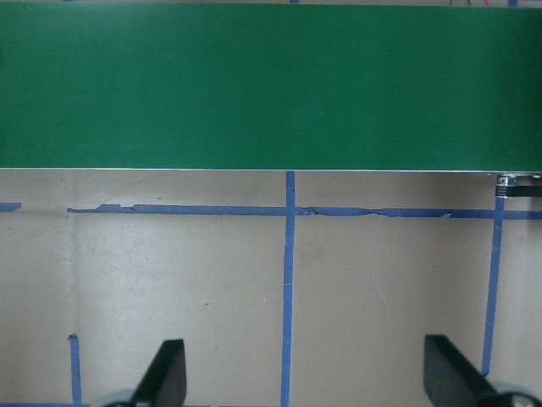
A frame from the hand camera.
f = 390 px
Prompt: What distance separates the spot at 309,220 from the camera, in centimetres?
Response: About 44.4 cm.

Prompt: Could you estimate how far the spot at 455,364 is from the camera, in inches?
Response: 4.8 in or so.

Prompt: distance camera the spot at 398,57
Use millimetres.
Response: Estimated at 360 mm.

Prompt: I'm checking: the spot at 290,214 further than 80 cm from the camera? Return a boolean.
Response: false

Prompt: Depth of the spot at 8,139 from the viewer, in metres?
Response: 0.360 m, roughly.

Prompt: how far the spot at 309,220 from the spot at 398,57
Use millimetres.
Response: Roughly 190 mm in a straight line.

